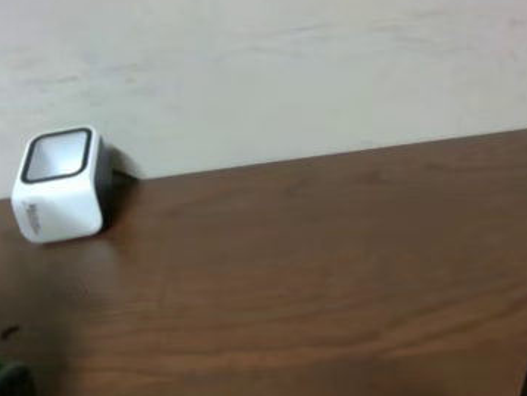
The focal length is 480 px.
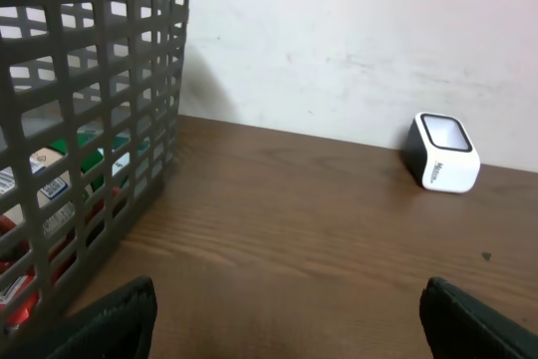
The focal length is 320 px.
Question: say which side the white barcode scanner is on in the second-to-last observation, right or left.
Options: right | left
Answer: left

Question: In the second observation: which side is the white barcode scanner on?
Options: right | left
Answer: right

